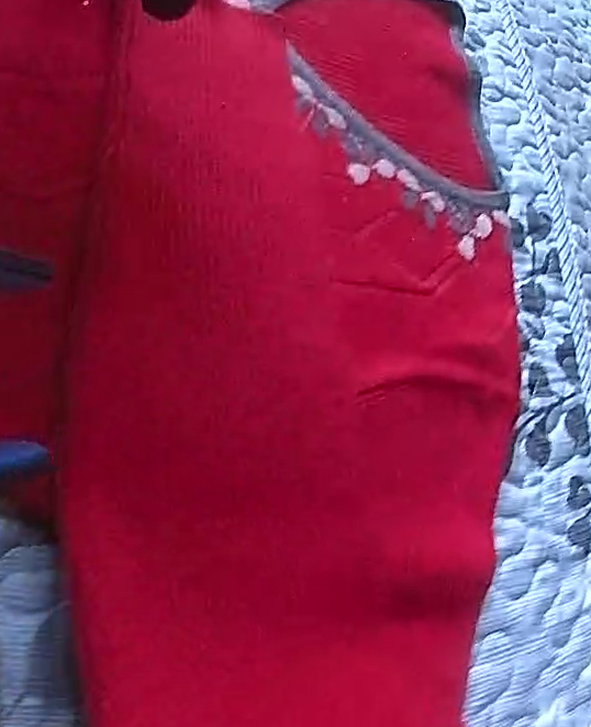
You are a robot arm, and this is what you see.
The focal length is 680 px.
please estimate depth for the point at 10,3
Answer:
Roughly 0.204 metres
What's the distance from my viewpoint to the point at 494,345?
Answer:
Roughly 0.290 metres
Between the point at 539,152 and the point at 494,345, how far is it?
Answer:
Roughly 0.169 metres
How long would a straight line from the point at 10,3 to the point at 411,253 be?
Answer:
Roughly 0.190 metres
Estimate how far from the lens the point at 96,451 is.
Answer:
Roughly 0.174 metres
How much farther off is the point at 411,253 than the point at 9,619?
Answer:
Roughly 0.131 metres
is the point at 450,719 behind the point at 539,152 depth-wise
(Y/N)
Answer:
N
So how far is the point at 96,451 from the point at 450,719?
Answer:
Roughly 0.148 metres
